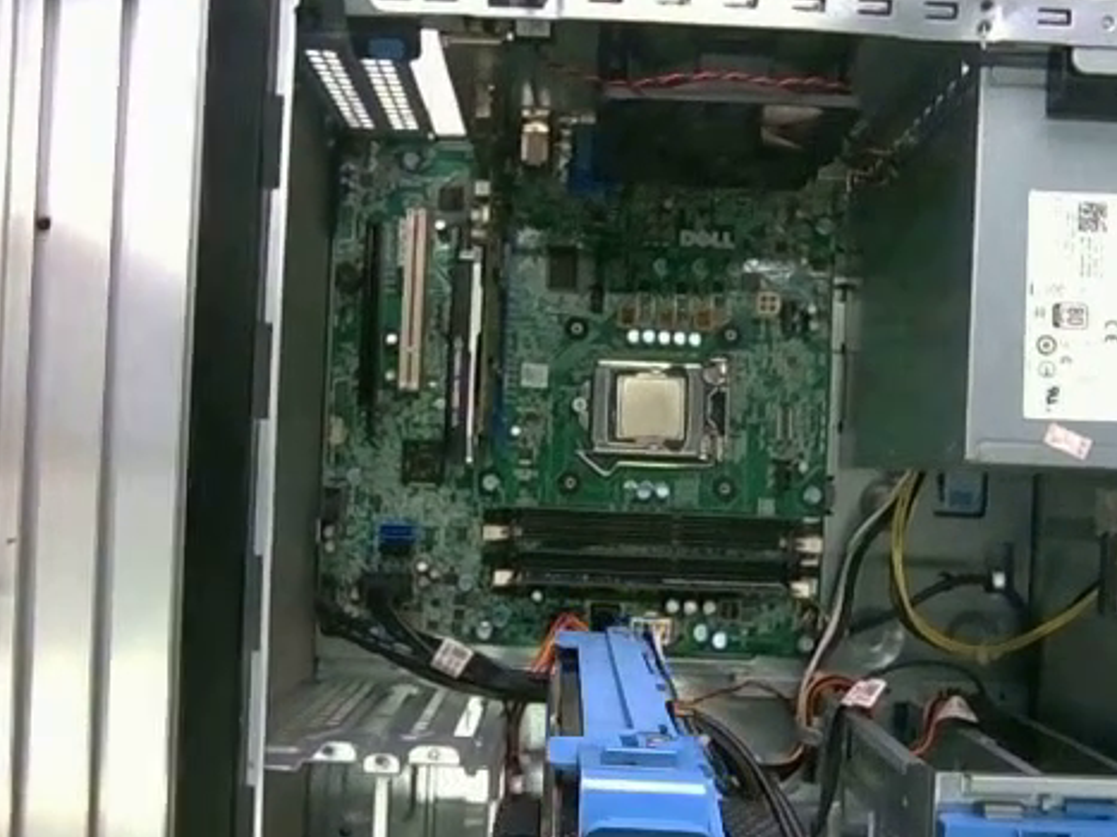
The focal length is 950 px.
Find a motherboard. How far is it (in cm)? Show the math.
Pixel: (577, 426)
Edges: (332, 386), (828, 413)
Size in the image = sqrt((828 - 332)**2 + (413 - 386)**2) = 497 px
Physical size ~ 24.4 cm
Depth = focal length * physical size / size in the image = 950 * 24.4 / 497 = 46.6 cm
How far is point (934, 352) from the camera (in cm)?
35.8
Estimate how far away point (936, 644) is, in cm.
42.6
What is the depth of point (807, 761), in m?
0.442
